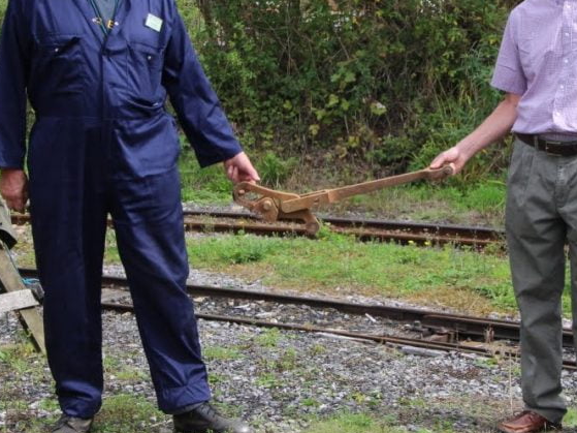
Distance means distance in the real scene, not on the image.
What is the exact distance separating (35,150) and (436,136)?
9652 millimetres

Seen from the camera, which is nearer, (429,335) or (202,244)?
(429,335)

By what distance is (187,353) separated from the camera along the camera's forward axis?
520 cm

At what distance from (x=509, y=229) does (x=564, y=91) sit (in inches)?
26.2

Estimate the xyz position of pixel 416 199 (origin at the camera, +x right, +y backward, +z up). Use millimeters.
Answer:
(1360, -12687, 175)

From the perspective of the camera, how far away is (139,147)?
4.97 metres

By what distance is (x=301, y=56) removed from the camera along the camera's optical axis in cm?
1558

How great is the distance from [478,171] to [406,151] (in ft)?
4.42

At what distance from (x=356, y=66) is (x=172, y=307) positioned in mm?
10190

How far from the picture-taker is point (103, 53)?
4855mm

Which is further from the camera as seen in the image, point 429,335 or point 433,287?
point 433,287

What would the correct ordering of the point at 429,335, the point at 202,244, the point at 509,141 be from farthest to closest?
the point at 509,141 > the point at 202,244 > the point at 429,335

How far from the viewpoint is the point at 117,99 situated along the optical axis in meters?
4.88

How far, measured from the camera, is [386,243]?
10.6 m

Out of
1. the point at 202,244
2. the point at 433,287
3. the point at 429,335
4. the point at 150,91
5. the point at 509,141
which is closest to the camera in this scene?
the point at 150,91

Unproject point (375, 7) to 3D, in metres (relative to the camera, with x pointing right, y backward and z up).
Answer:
(1.09, -15.03, 2.64)

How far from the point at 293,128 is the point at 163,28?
10.2 metres

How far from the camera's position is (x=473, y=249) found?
10.2 meters

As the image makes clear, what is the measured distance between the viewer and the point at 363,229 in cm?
1101

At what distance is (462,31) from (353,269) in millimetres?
6205

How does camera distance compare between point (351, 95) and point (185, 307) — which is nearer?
point (185, 307)

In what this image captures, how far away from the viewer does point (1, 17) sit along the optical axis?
700 inches

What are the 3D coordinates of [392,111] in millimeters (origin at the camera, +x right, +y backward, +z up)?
(1314, -15038, 1328)
